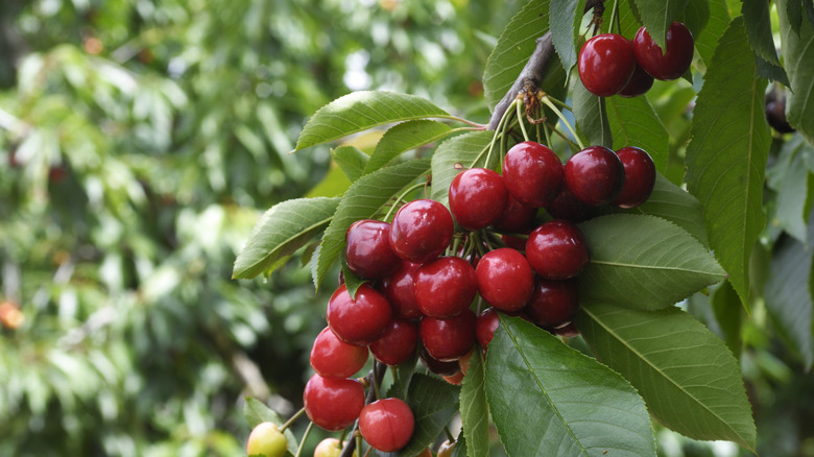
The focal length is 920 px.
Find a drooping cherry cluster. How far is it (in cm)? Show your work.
Pixel: (633, 61)
Edges: (579, 73), (692, 48)
Span in the image = √((692 - 579)² + (73 - 48)²) = 116 px
Physical span ≈ 4.4 cm
Depth = focal length · physical span / span in the image = 920 · 4.4 / 116 = 34.9 cm
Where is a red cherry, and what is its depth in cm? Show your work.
Pixel: (358, 315)
Edges: (327, 312), (390, 317)
Span in the image = √((390 - 327)² + (317 - 312)²) = 63 px
Physical span ≈ 2.4 cm
Depth = focal length · physical span / span in the image = 920 · 2.4 / 63 = 35.0 cm
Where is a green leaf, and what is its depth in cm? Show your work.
Pixel: (729, 155)
Edges: (732, 22), (746, 308)
Span in the image = √((746 - 732)² + (308 - 22)²) = 286 px
Physical span ≈ 11.7 cm
Depth = focal length · physical span / span in the image = 920 · 11.7 / 286 = 37.6 cm
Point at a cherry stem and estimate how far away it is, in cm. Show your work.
Pixel: (561, 118)
Edges: (544, 95), (584, 147)
Span in the image = √((584 - 544)² + (147 - 95)²) = 66 px
Physical span ≈ 2.7 cm
Depth = focal length · physical span / span in the image = 920 · 2.7 / 66 = 37.6 cm
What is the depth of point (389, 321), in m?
0.360
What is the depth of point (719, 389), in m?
0.326
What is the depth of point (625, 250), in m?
0.336
